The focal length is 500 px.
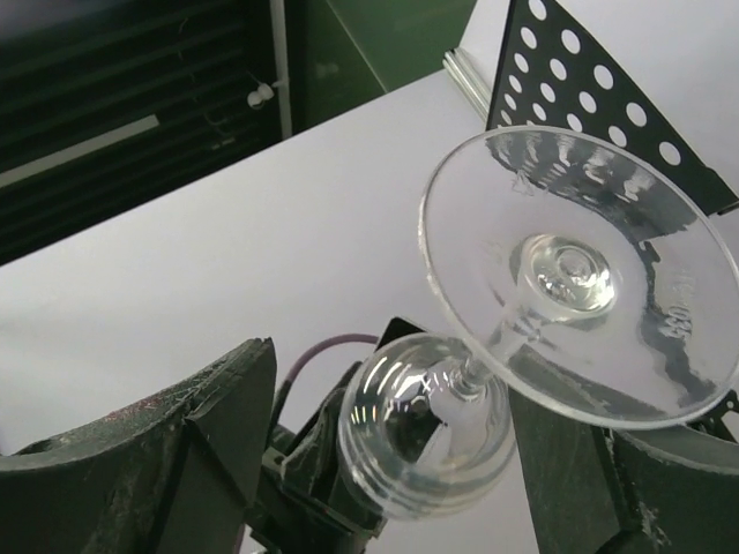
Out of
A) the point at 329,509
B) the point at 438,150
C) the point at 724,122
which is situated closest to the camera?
the point at 329,509

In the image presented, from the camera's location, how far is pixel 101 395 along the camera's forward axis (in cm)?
76.5

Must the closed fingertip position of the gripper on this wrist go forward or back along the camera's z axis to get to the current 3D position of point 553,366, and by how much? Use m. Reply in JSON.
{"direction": "back", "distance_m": 0.054}

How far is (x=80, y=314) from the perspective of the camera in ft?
2.606

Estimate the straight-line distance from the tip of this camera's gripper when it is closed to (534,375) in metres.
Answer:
0.062

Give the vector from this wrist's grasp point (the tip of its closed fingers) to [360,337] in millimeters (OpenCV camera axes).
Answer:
(-18, 78, 670)

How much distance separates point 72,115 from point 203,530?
237.6cm

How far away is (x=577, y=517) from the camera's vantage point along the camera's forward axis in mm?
90

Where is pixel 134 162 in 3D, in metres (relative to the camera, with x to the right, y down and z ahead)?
(-1.143, -0.561, 2.506)

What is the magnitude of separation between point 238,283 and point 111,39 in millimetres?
1516

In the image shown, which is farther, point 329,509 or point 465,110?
point 465,110

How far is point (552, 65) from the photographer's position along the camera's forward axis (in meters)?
0.466

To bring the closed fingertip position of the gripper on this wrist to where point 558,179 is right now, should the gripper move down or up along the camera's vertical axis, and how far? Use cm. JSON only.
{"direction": "up", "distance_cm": 4.6}

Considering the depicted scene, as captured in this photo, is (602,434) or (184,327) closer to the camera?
(602,434)

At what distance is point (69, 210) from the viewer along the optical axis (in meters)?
2.559

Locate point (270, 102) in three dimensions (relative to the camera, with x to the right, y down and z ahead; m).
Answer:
(-0.498, -0.891, 2.579)

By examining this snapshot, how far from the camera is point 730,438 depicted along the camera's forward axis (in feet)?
1.676

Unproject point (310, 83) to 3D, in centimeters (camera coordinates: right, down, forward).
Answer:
(-25.7, -84.9, 221.2)

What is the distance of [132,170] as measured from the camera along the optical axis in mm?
2546

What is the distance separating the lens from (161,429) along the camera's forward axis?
8.3 cm

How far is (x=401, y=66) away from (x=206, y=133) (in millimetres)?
1487

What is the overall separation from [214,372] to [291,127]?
2813mm

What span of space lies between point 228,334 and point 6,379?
1.046 ft

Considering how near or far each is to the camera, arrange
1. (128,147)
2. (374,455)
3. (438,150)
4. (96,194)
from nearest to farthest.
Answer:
(374,455)
(438,150)
(128,147)
(96,194)

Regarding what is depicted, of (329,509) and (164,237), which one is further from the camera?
(164,237)

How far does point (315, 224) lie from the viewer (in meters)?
0.870

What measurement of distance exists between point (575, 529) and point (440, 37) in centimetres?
129.8
